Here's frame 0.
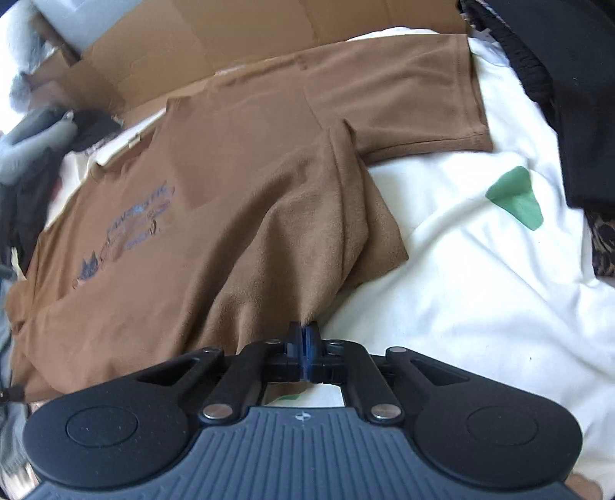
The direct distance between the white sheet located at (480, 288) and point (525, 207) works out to 0.071 m.
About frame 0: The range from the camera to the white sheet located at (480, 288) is 0.149 m.
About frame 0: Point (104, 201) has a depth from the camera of 0.335 m.
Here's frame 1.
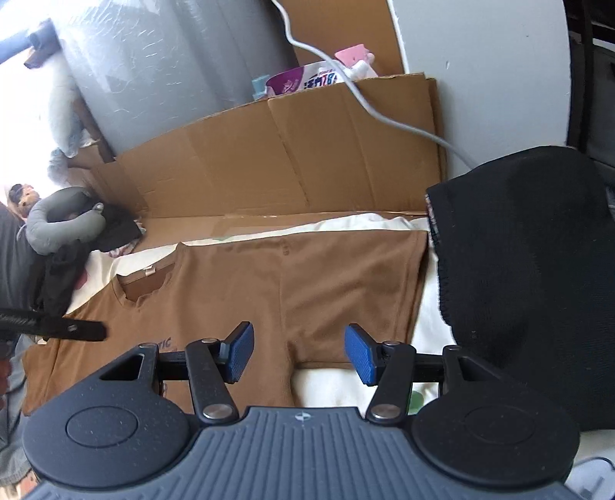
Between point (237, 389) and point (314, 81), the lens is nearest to point (237, 389).
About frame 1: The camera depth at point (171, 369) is 0.080 m.
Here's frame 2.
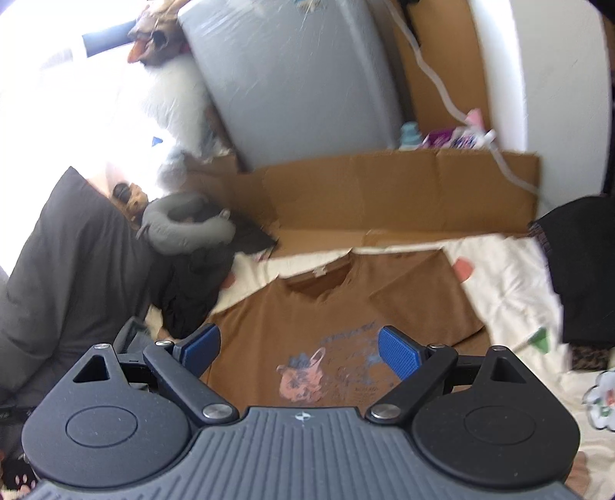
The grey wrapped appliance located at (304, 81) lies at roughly 0.567 m from the camera.
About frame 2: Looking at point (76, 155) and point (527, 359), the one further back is point (76, 155).
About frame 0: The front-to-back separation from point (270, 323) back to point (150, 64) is 0.275 m.
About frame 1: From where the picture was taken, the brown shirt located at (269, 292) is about 0.376 m away.
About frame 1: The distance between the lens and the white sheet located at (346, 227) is 0.411 m.
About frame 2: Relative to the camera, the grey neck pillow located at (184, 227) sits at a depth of 0.712 m.
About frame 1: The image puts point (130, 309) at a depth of 0.446 m.
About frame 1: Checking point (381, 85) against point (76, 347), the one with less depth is point (381, 85).
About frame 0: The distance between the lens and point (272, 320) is 0.140 m.
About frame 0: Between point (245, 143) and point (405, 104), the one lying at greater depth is point (245, 143).
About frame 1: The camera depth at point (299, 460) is 0.043 m.
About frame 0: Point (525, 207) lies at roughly 0.151 m from the camera.
